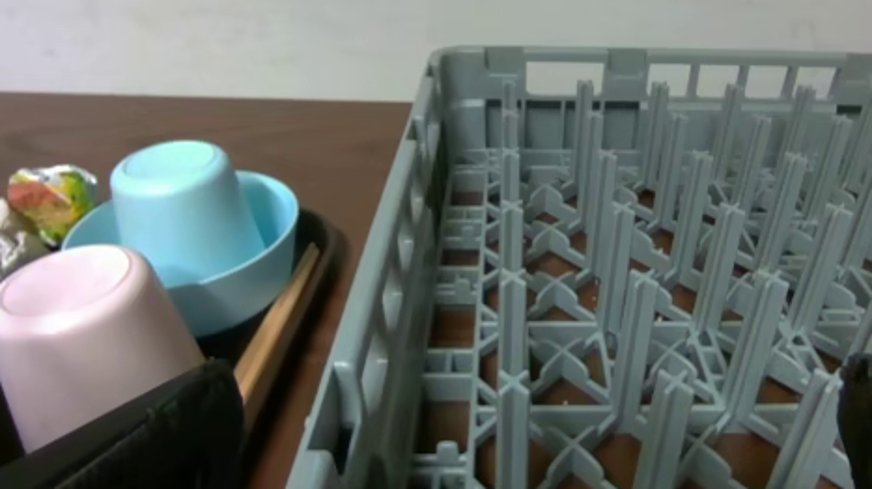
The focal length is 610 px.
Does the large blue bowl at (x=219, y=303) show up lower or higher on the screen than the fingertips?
higher
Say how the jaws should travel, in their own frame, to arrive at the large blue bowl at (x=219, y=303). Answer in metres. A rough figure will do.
left by 0.16 metres, down by 0.11 metres, forward by 0.19 metres
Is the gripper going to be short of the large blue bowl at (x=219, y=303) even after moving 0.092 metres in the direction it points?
yes
